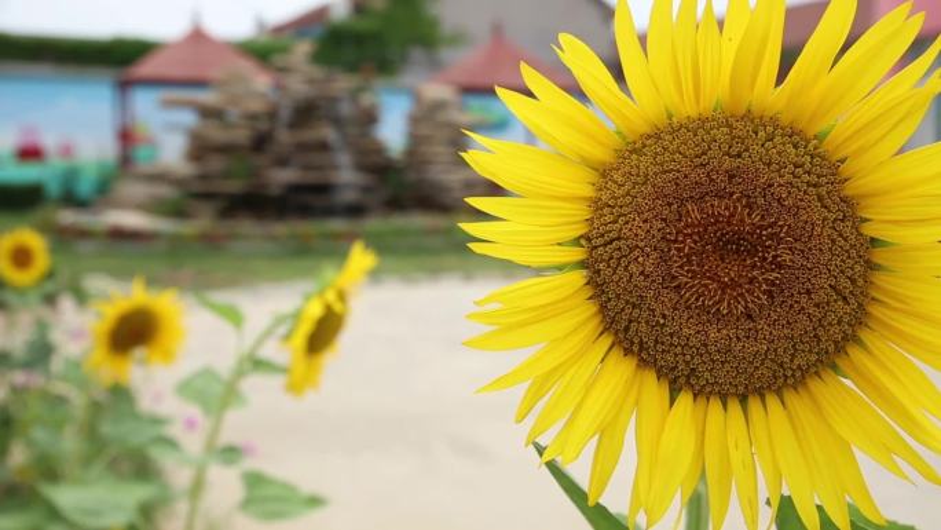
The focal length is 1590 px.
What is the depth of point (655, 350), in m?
1.307
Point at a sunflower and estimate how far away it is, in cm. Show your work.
Position in the image: (325, 321)
Edges: (289, 391), (363, 244)
Span in the image = √((363 − 289)² + (391 − 244)²) = 165 px
Real span ≈ 17.0 cm
Distance = focal length × real span / span in the image = 1590 × 17.0 / 165 = 163.8 cm
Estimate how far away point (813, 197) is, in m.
1.298
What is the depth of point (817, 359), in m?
1.300
